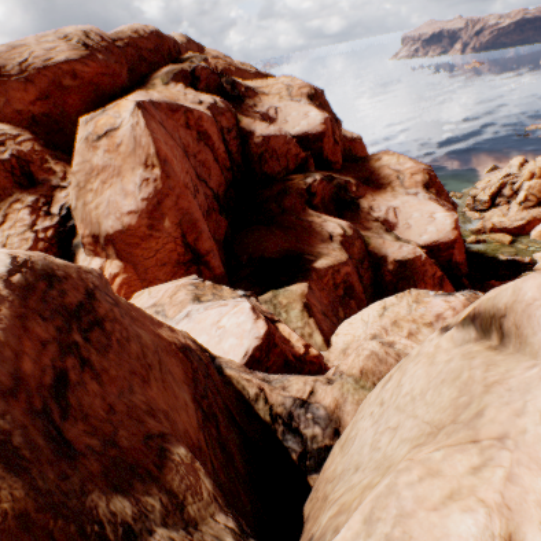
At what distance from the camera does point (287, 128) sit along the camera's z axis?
42.9 m

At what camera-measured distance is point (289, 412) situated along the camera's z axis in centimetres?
440

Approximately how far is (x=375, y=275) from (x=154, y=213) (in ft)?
58.6

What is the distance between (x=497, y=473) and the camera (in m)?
1.34

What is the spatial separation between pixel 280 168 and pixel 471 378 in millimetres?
38386

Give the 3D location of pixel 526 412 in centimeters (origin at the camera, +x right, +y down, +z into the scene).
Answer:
(85, 47, 146)

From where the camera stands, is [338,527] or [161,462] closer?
[338,527]

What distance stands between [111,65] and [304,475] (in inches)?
1671

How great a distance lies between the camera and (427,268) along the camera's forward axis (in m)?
35.2

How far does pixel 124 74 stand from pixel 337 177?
70.5 feet

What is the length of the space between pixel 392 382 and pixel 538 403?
4.52ft

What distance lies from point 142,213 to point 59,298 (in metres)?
24.3

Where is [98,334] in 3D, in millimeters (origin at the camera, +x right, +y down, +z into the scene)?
(-997, 370, 2503)

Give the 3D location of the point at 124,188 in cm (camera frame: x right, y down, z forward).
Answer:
(-870, -482, 2610)

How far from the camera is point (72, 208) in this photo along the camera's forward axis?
98.0 feet

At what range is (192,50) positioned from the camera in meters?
54.2

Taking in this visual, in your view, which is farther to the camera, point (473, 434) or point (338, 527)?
point (338, 527)

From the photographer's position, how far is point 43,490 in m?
1.25

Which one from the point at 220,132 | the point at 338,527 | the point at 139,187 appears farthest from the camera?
the point at 220,132

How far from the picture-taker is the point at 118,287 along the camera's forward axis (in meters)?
27.0

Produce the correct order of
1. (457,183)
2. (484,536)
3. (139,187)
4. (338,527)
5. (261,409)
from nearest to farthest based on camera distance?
(484,536), (338,527), (261,409), (139,187), (457,183)

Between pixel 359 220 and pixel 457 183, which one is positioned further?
pixel 457 183

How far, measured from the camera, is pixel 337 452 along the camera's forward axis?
3028 mm
